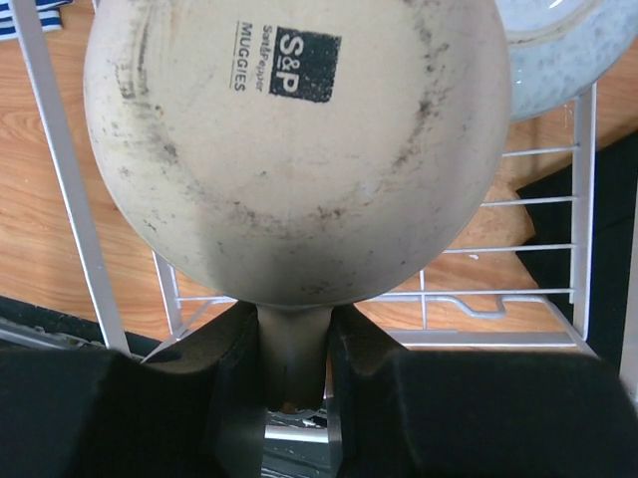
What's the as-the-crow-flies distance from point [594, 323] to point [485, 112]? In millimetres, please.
239 mm
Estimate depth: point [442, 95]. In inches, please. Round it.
3 in
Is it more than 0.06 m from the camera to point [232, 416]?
Yes
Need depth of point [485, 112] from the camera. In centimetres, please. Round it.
7 cm
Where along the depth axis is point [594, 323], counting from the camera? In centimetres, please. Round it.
25 cm
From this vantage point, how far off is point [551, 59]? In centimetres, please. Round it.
12 cm
